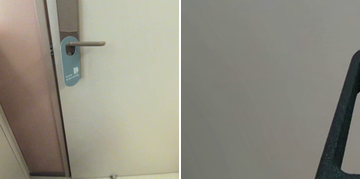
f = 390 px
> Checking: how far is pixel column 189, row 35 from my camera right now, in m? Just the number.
0.604
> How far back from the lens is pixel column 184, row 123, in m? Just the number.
0.726
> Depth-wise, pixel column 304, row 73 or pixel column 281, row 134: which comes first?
pixel column 304, row 73
